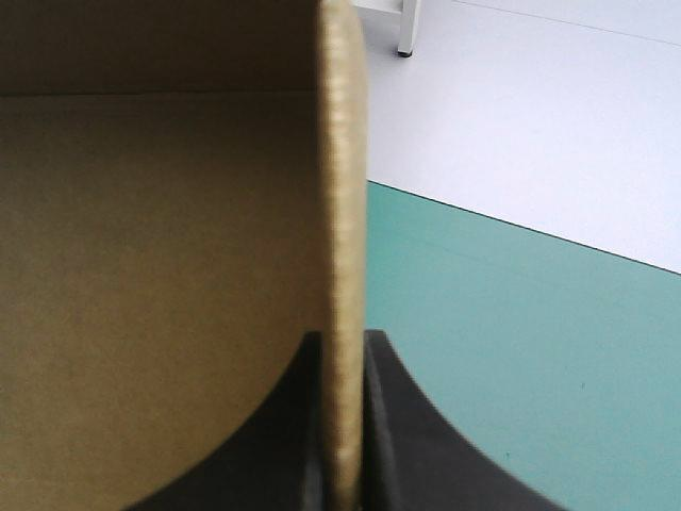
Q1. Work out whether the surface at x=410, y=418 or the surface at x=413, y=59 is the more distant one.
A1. surface at x=413, y=59

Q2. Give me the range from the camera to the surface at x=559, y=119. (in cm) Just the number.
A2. 62.2

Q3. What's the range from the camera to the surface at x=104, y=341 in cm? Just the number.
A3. 18.8

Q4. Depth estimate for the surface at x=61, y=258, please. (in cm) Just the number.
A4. 19.0

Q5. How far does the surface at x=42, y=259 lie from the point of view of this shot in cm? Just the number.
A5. 19.1

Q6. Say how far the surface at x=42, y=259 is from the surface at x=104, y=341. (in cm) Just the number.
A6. 3.8

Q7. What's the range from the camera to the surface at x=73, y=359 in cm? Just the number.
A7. 18.9

